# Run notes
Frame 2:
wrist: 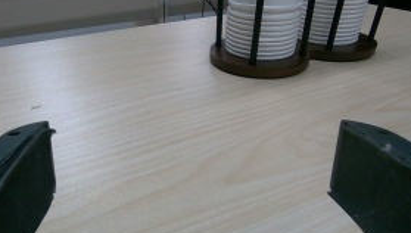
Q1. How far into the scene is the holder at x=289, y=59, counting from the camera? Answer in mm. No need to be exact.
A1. 333 mm

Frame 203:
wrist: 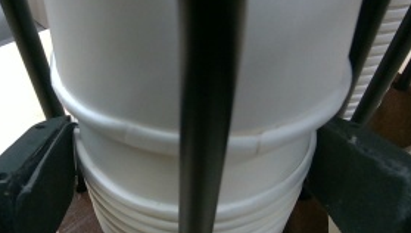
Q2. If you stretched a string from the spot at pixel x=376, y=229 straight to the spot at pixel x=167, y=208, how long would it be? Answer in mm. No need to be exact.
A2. 44 mm

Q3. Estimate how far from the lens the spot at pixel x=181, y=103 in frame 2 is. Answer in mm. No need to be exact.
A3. 280 mm

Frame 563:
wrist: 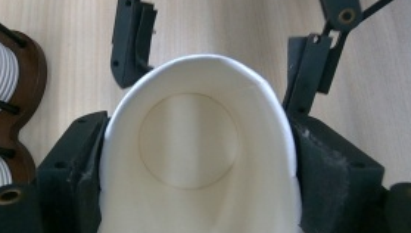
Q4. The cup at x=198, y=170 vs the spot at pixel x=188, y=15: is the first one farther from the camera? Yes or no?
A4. No

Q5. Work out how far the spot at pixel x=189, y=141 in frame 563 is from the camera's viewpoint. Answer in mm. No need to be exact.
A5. 144 mm

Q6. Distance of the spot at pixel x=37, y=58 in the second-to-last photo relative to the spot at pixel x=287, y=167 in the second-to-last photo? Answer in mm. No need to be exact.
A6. 68 mm

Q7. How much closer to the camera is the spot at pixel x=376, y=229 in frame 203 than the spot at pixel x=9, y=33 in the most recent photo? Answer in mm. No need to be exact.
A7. 181 mm

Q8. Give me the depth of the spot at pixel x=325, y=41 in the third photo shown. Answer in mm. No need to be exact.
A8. 122 mm

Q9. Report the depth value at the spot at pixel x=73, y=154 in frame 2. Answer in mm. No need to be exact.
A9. 221 mm

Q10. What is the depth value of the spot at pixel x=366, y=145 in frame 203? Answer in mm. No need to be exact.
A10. 77 mm

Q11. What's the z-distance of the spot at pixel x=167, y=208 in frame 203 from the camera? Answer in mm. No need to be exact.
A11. 65 mm

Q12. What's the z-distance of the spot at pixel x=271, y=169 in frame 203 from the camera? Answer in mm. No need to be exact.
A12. 65 mm

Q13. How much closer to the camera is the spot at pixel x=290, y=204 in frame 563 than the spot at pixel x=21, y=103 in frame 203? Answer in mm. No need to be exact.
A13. 83 mm

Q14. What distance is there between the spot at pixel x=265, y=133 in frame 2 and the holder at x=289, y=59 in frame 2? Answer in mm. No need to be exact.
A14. 122 mm

